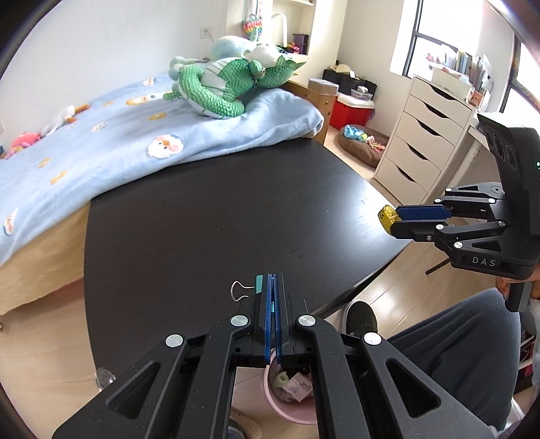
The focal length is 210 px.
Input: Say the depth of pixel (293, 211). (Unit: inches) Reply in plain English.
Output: The estimated depth of pixel (293, 211) from the camera is 13.8 inches.
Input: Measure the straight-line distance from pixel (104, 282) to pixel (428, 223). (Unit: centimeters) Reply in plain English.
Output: distance from pixel (104, 282) to pixel (428, 223) is roughly 40.3 centimeters
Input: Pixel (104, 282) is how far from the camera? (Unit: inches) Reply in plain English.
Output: Pixel (104, 282) has a depth from the camera of 9.0 inches.
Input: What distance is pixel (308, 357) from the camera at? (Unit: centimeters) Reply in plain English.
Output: The distance from the camera to pixel (308, 357) is 6.6 centimeters.
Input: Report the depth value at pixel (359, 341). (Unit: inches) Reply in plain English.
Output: The camera is separated from pixel (359, 341) by 2.7 inches.
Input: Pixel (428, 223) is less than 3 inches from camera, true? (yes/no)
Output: no
